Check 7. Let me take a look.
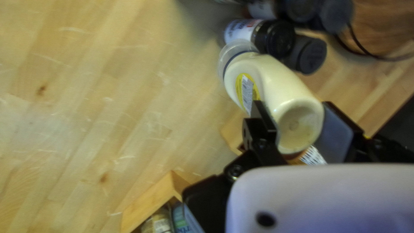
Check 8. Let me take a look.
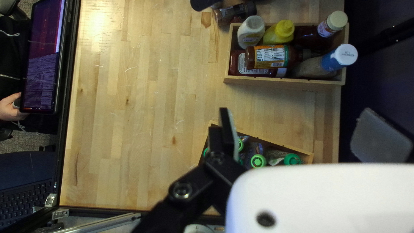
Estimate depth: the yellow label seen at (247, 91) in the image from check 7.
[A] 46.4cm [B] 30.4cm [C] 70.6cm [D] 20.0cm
D
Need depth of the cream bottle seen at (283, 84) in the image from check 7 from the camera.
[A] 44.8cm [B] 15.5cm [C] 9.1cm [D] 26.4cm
B
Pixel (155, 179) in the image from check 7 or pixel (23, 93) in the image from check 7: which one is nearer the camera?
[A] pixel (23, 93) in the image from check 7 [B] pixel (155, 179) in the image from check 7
A
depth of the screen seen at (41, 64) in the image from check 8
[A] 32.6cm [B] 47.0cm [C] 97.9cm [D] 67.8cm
D
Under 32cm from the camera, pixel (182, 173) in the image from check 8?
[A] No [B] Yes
A
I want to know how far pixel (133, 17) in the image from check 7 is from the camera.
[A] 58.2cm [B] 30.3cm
B
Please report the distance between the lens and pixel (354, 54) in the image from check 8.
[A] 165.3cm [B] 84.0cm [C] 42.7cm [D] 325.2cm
C
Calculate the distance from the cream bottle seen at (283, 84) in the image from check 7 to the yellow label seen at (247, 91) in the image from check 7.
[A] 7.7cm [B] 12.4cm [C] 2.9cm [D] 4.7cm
D
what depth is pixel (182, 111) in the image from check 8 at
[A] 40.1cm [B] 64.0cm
B
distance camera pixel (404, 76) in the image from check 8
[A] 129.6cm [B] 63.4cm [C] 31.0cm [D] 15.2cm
B
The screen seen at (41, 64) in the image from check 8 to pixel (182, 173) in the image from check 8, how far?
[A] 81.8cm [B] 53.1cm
B
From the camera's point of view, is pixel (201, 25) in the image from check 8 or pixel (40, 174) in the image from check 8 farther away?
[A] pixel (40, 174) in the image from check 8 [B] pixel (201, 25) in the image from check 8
A
